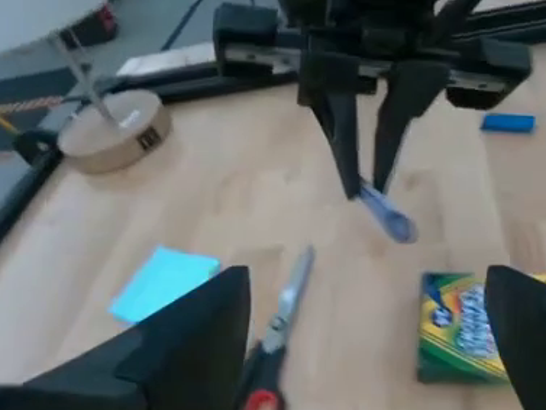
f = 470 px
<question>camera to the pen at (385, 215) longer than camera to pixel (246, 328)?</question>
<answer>Yes.</answer>
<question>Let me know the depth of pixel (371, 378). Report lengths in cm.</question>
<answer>About 31.1 cm.</answer>
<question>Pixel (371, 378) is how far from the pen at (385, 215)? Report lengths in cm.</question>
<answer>About 13.1 cm.</answer>
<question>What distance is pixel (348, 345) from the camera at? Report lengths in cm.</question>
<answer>About 33.4 cm.</answer>
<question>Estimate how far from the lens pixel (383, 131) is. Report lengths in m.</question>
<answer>About 0.260 m.</answer>
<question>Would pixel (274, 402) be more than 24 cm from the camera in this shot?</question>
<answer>Yes.</answer>
